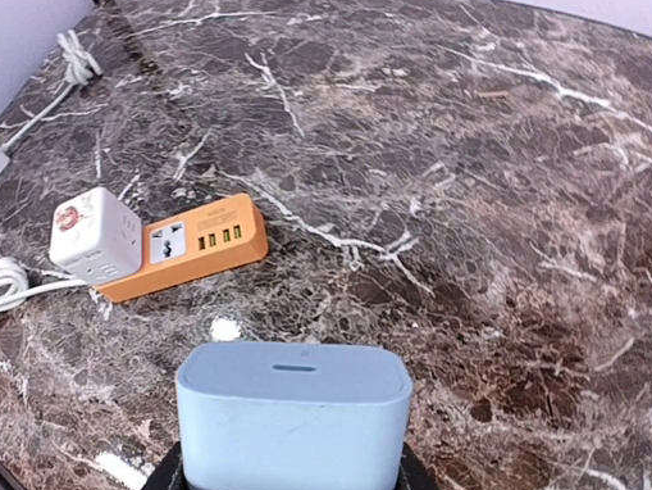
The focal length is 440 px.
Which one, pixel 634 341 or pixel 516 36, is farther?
pixel 516 36

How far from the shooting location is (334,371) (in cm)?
7.9

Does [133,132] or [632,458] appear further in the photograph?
[133,132]

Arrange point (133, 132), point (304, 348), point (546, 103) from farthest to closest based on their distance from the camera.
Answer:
1. point (133, 132)
2. point (546, 103)
3. point (304, 348)

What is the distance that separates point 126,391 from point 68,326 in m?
0.101

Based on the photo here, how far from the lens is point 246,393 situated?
0.070 metres

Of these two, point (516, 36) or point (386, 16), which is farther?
point (386, 16)

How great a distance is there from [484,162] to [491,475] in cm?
25.0

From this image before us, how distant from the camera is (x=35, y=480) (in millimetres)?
298

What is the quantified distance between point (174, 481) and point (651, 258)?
0.368m

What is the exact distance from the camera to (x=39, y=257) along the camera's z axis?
0.417 metres

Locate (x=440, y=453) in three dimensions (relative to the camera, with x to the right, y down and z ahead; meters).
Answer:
(0.078, 0.139, 0.266)

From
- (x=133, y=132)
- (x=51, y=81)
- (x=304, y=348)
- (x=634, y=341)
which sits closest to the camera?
(x=304, y=348)

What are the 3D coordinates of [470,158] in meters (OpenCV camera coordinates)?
(0.127, -0.075, 0.366)

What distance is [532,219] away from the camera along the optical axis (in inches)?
12.96

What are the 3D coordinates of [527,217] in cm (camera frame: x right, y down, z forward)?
(16.3, -2.2, 33.1)

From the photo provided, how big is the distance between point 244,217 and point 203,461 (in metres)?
0.285

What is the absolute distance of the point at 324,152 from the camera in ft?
1.312

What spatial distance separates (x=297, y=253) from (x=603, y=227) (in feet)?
0.842

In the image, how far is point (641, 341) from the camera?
0.266 m

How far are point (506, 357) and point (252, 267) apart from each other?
8.28 inches

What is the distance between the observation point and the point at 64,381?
1.117 feet

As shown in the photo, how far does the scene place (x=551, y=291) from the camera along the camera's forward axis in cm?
30.0
